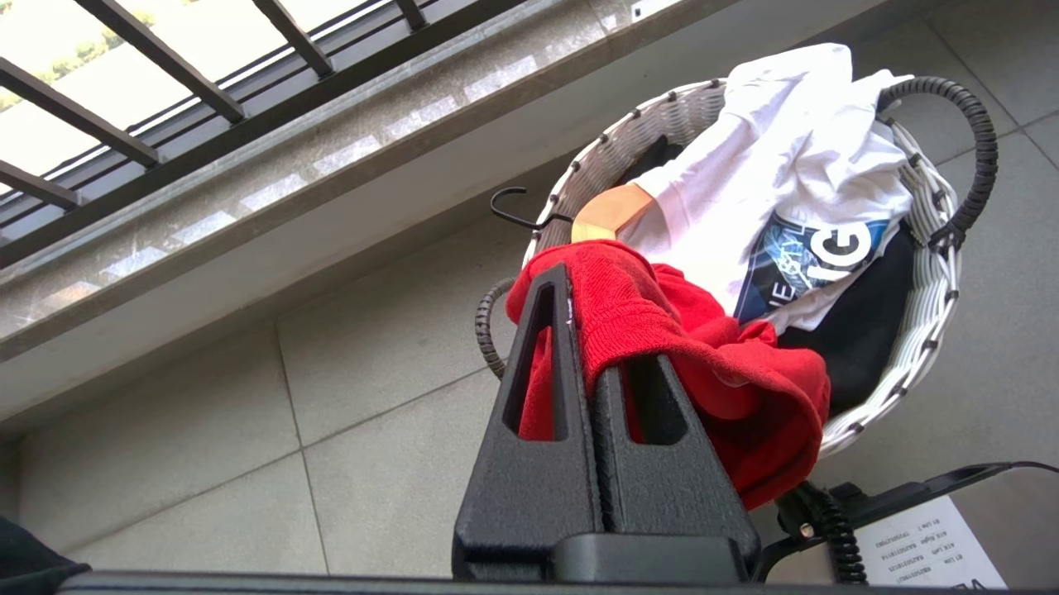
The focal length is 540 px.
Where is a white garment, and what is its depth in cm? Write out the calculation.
Location: (781, 195)
Opposite edges: (718, 120), (873, 257)
Size in pixels = √((873 - 718)² + (257 - 120)²) = 207 px
Real size ≈ 17.5 cm
Depth = focal length × real size / size in pixels = 540 × 17.5 / 207 = 45.7 cm
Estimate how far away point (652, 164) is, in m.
0.563
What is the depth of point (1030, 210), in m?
0.721
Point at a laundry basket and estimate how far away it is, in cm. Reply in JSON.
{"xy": [678, 114], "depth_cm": 53.8}
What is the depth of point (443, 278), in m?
0.904
